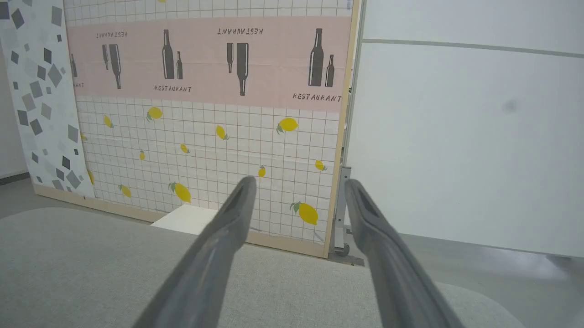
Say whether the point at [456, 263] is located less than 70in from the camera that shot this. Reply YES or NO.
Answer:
YES
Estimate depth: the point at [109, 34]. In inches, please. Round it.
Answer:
~37in
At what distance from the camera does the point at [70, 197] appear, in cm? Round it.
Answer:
~127cm
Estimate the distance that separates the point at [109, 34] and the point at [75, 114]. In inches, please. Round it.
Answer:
~18in
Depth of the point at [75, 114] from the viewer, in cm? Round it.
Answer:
~109cm
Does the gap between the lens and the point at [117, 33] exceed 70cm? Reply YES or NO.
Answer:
YES
